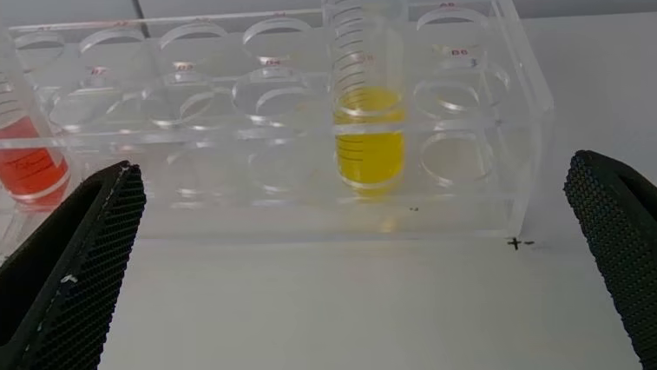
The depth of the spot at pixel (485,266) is 9.3 inches.
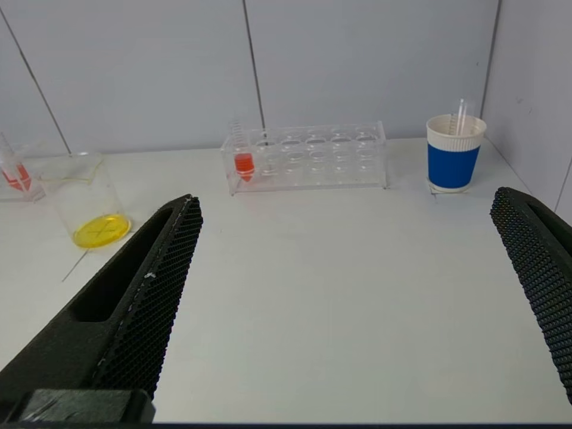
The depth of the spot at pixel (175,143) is 30.5 inches.
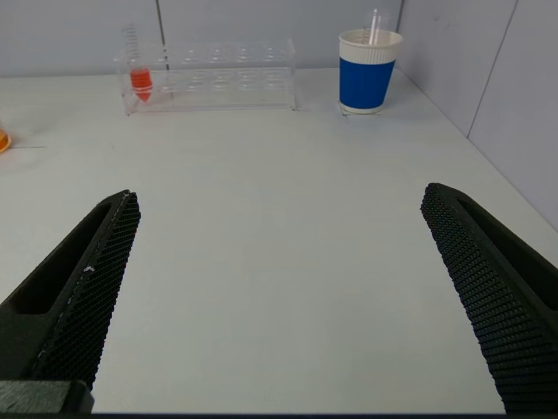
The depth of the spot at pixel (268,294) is 10.7 inches.
